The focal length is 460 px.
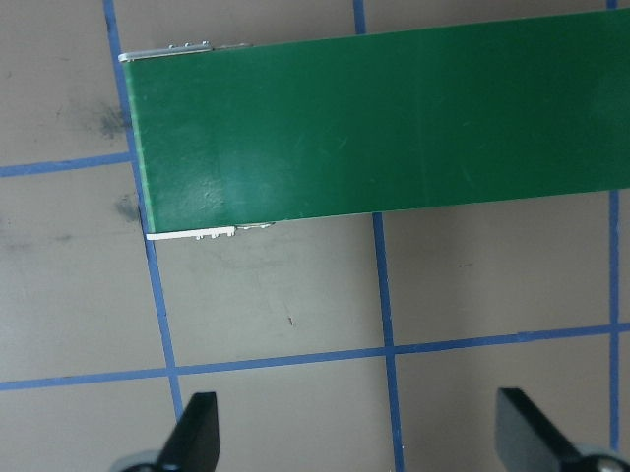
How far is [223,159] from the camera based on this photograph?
0.398m

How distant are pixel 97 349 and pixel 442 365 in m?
0.380

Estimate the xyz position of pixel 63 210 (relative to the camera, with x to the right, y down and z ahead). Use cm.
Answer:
(-27.1, -2.4, 47.9)

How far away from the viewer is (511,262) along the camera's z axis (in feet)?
1.565

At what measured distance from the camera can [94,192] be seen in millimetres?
475

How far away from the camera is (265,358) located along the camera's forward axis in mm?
500

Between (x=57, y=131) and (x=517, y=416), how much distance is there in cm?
49.4

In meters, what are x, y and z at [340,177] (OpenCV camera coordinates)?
(0.017, -0.049, 0.399)

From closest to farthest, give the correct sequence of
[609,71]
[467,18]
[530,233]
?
[609,71] → [467,18] → [530,233]

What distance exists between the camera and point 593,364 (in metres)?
0.493

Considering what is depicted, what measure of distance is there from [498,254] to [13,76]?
0.530 metres

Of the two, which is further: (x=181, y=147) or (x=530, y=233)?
(x=530, y=233)

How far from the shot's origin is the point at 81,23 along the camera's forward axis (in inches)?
17.67

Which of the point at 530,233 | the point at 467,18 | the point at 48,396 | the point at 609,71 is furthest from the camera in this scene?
the point at 48,396

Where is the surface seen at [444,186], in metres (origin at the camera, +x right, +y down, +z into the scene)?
(0.109, -0.041, 0.400)

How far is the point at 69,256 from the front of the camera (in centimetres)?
48.6

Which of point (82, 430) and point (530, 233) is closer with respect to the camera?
point (530, 233)

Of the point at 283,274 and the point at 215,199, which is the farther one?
the point at 283,274

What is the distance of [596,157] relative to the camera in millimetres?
395

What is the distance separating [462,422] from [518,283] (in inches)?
6.61

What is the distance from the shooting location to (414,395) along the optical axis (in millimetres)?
503

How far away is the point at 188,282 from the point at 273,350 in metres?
0.118

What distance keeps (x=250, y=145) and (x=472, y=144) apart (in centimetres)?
19.3
